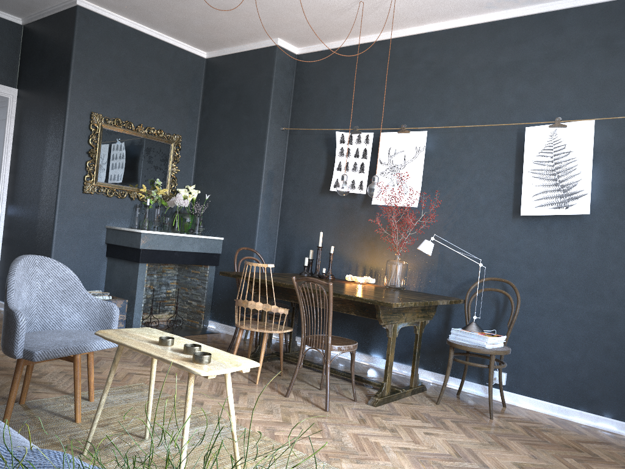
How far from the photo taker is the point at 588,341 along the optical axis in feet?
12.3

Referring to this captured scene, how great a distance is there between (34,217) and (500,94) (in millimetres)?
4359

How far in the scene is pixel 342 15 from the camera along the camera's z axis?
15.3 ft

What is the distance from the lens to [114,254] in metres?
5.27

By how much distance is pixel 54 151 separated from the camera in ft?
16.5

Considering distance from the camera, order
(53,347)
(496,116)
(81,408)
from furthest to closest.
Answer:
(496,116), (81,408), (53,347)

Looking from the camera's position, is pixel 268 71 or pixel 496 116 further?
pixel 268 71

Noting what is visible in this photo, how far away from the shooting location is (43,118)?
522 cm

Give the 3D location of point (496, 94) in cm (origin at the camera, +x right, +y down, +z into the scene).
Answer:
(145, -117, 427)

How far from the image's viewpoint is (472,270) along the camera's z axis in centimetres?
431

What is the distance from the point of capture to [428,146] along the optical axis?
4616 mm

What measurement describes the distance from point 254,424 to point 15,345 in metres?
1.29

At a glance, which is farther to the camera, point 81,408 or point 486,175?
point 486,175

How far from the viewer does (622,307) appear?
3637mm

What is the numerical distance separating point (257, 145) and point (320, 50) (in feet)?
3.72

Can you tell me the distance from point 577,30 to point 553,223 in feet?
4.62

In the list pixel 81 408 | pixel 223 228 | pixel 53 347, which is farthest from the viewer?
pixel 223 228

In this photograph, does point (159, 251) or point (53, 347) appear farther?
point (159, 251)

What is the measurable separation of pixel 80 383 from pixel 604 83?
152 inches

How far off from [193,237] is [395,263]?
215cm

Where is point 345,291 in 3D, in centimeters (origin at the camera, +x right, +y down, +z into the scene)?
(23, 33, 374)

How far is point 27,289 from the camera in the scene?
2.87m

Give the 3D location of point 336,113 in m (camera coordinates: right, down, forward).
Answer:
(0.23, -1.26, 5.26)
